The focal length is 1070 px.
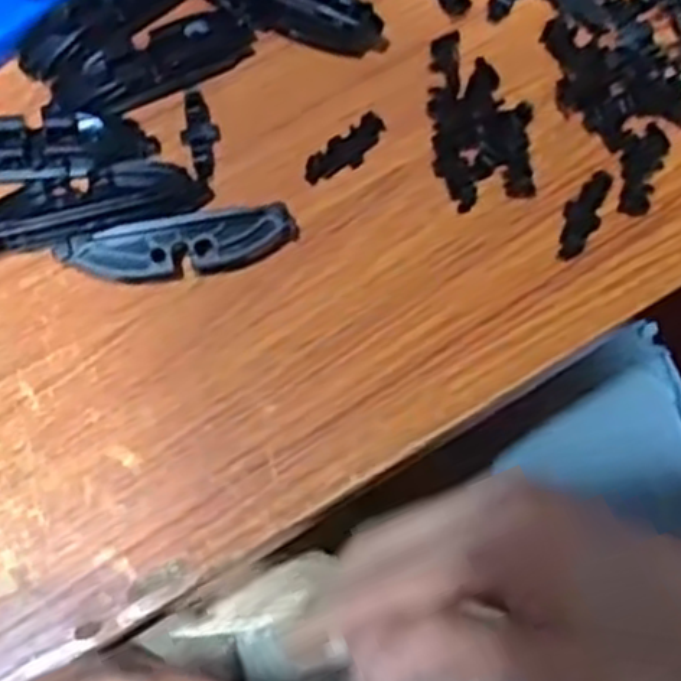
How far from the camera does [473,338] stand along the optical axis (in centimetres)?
38.2

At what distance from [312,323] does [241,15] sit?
0.399ft

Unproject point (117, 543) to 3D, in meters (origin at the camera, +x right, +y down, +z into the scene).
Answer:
(-0.074, 0.067, 0.348)

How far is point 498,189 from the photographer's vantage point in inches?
15.68

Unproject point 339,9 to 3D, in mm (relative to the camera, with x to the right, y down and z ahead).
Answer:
(-1, -121, 398)

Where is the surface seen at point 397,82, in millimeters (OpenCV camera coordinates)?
(20, -97, 411)

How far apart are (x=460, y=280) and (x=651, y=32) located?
12.6 cm

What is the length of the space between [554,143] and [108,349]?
0.597ft

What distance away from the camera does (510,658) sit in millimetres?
294

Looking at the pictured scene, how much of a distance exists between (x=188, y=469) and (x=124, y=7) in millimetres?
173

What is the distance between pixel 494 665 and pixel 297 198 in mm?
181

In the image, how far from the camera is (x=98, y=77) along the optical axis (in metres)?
0.386

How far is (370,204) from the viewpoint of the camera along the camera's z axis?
396mm

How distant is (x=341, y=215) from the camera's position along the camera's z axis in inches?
15.51

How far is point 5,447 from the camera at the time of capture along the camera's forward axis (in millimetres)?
354

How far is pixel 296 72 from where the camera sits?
41.2cm

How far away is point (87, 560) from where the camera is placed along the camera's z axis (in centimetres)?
34.5
